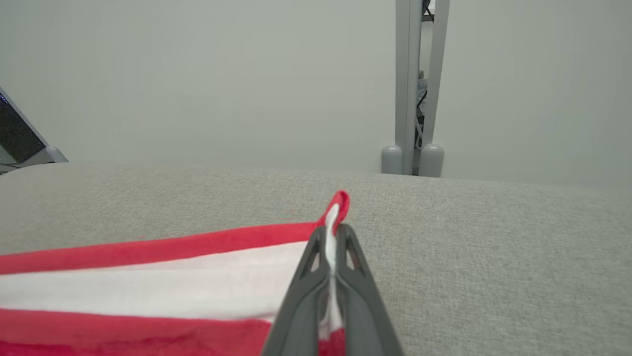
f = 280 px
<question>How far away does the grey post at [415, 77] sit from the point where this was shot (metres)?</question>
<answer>0.45</answer>
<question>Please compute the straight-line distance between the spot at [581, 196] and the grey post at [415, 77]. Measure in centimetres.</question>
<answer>30</answer>
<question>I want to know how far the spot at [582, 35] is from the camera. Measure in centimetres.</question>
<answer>36</answer>
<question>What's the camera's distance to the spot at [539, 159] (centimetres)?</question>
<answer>46</answer>
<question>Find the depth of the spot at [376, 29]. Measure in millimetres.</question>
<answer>433</answer>
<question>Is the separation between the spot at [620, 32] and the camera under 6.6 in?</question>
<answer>no</answer>
